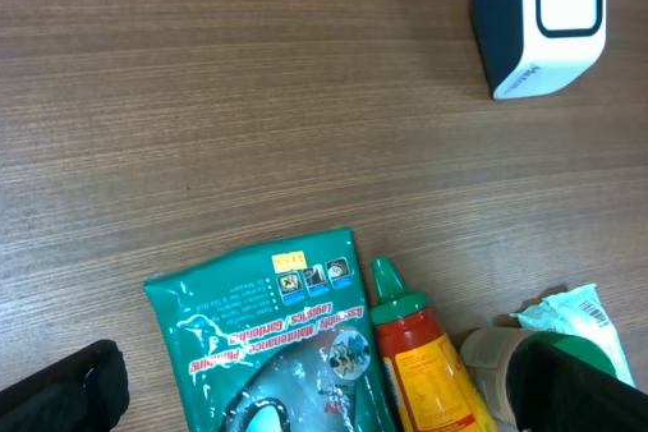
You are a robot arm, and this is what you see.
Lining my fingers up with the bottle at <441, 405> takes a sideways move of 7.3 centimeters to the right.
To face the bottle at <441, 405> head-on, the arm should shift in its camera frame down.
